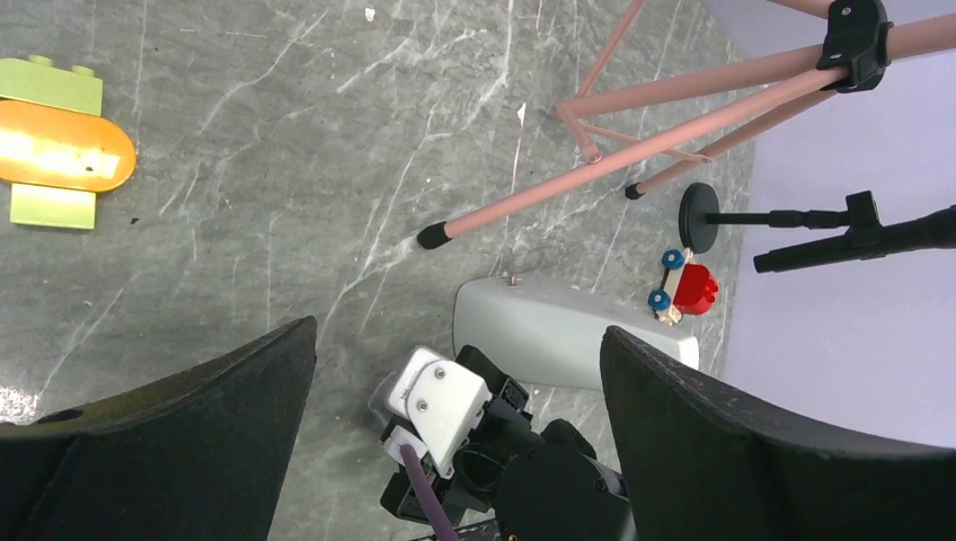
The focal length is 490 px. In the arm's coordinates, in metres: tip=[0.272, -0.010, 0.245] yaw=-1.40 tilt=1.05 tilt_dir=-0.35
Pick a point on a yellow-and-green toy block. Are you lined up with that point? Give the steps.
Yellow-and-green toy block: at (62, 158)
Where the gripper would land, going straight down: (237, 287)
Gap right in the picture ≈ -0.091 m
Gap up in the picture ≈ 0.069 m
Picture right, in the arm's axes = (cos(yaw), sin(yaw)) = (cos(-1.40), sin(-1.40)) = (0.170, -0.985)
Picture up, in the arm's axes = (-sin(yaw), cos(yaw)) = (0.985, 0.170)
Move = gap right × picture right + gap up × picture up = -0.091 × (0.170, -0.985) + 0.069 × (0.985, 0.170) = (0.052, 0.101) m
New position = tip + move = (0.272, -0.010) + (0.052, 0.101) = (0.324, 0.091) m
Distance to move = √(0.052² + 0.101²) = 0.114 m
Lined up (within 0.02 m)? 0.114 ≥ 0.02, so no
